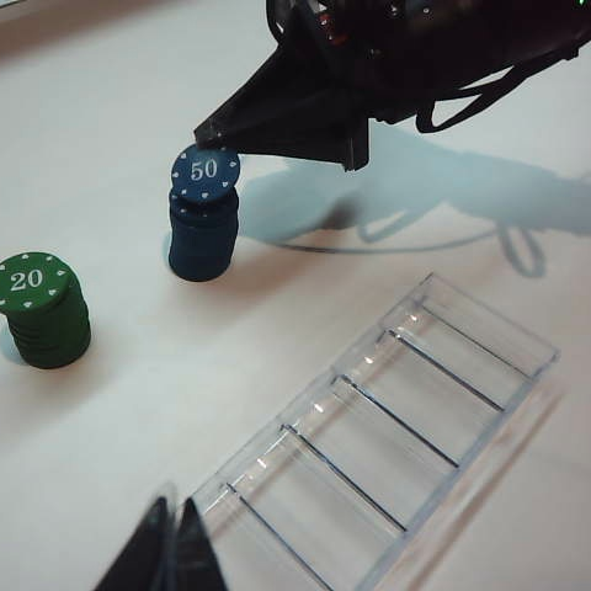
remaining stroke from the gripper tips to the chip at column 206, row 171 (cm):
22.5
